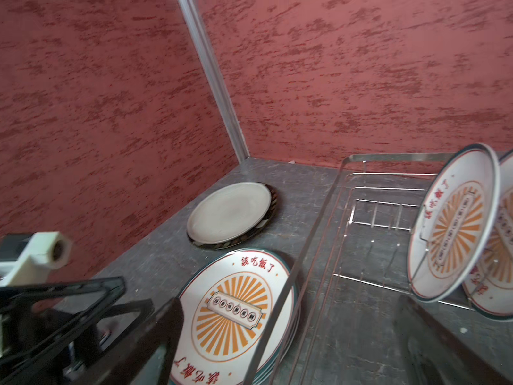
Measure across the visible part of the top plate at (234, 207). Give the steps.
Actual span ≈ 20.6 cm
Edge pixels: (187, 233), (270, 192)
Span in pixels = √((270 - 187)² + (233 - 192)²) = 93 px
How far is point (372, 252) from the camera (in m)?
0.367
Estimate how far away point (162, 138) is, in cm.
62.8
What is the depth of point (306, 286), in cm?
34.9
